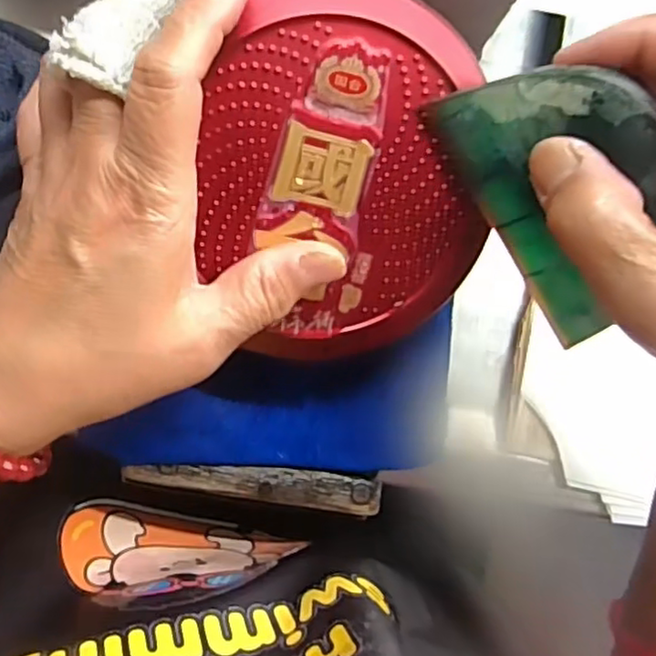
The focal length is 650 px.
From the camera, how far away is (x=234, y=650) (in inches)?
9.41

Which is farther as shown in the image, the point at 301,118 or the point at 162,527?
the point at 162,527

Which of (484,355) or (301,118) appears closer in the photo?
(301,118)

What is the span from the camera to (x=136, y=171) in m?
0.184

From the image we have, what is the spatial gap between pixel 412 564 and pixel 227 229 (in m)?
0.225

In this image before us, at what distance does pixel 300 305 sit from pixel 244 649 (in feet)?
0.413

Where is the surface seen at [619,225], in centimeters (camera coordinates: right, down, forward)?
(7.9, -2.9, 18.7)

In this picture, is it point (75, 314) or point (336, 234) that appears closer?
point (75, 314)

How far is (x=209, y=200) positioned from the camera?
219 mm

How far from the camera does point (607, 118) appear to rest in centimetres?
20.1

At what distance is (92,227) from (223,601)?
15.9 cm

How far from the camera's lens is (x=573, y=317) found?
238mm

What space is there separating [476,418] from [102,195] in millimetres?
254

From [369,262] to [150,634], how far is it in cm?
15.7

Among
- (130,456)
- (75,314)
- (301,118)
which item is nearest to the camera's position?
(75,314)

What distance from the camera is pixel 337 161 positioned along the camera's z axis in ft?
0.731

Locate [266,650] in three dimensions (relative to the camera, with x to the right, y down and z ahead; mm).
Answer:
(-23, 115, 239)

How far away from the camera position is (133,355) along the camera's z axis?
7.63 inches

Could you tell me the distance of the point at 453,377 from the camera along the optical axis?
37.7 cm

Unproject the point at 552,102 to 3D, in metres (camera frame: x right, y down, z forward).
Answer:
(0.067, -0.069, 0.205)

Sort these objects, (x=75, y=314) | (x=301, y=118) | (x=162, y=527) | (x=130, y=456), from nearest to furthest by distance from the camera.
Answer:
(x=75, y=314) < (x=301, y=118) < (x=130, y=456) < (x=162, y=527)

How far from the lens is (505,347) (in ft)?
1.192

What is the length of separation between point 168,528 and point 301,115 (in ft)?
0.760
